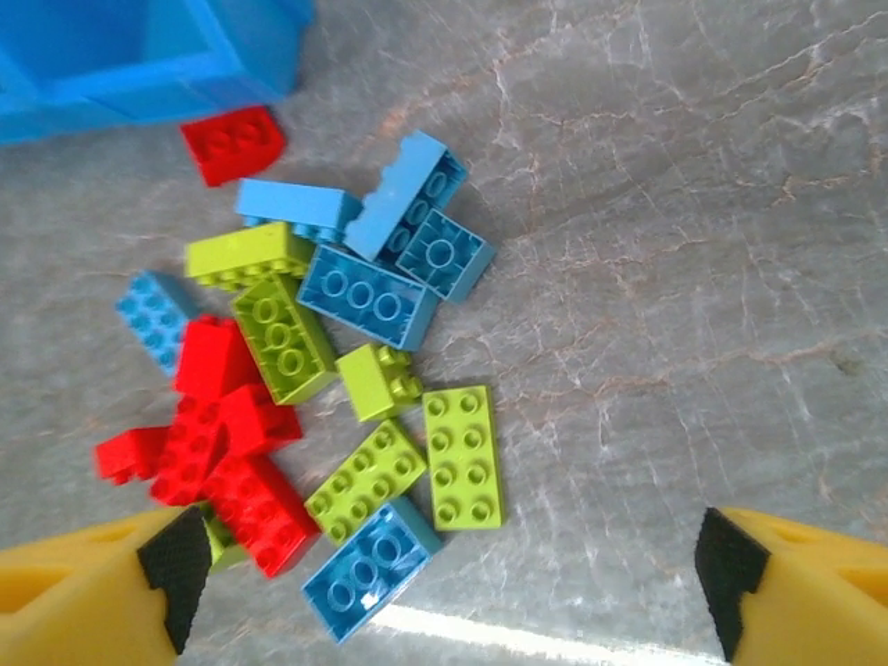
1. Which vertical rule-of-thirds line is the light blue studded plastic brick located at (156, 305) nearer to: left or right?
left
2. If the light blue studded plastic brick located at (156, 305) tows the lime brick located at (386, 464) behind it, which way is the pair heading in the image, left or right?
left
